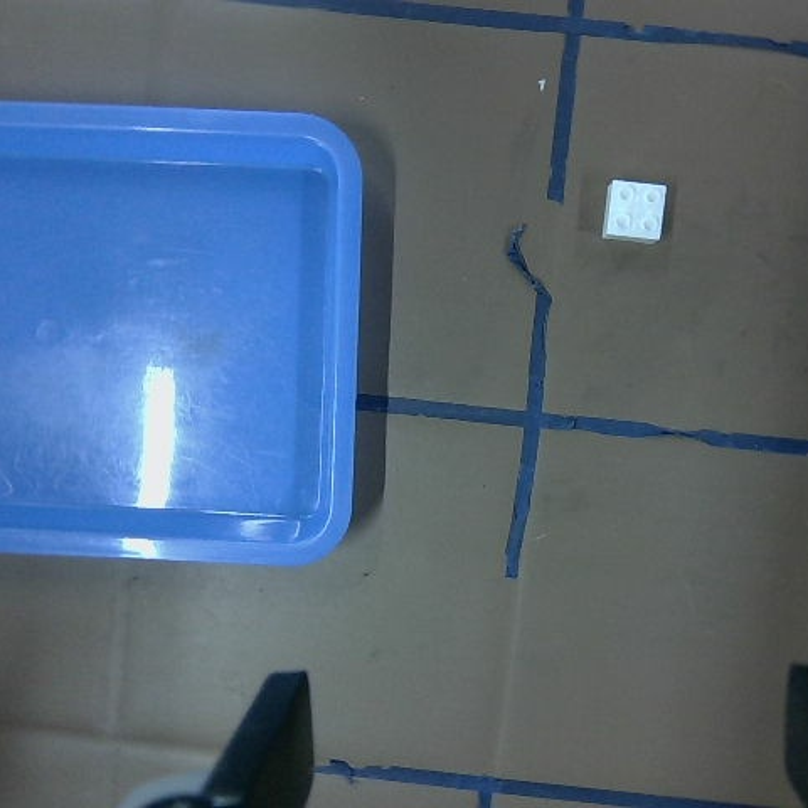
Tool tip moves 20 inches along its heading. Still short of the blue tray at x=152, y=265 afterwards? No.
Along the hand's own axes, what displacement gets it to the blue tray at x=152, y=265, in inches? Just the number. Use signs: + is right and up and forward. [-8.6, 4.2, 13.1]
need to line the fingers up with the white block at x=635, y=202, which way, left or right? right
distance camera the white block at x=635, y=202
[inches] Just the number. 18.1
